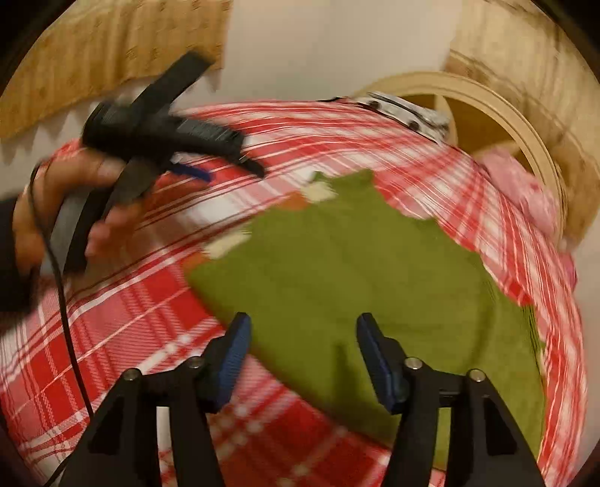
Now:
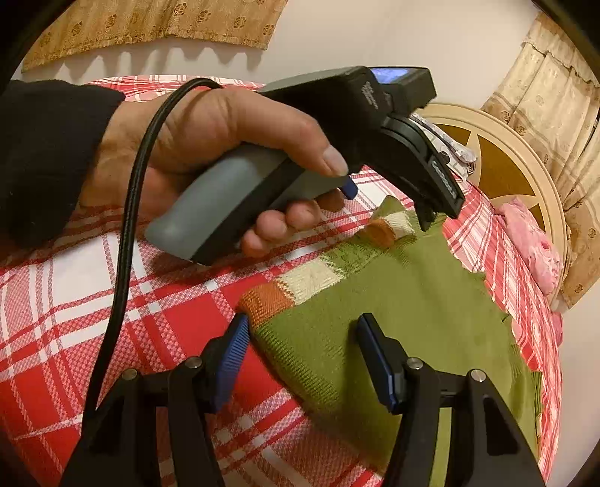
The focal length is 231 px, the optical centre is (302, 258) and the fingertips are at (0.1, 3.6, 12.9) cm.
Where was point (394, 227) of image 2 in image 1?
[311, 194]
